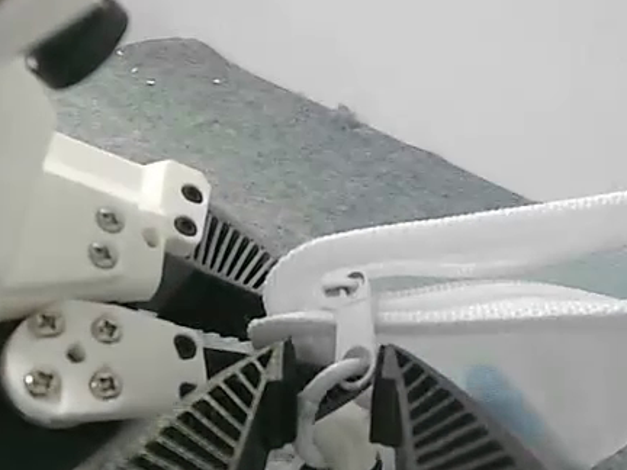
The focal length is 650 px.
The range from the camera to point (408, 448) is 9.7cm.
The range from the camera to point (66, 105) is 57.3cm.
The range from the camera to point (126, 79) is 62.6cm.
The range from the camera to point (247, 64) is 67.6cm.
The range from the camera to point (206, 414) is 11.2cm.
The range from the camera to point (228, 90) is 62.4cm.
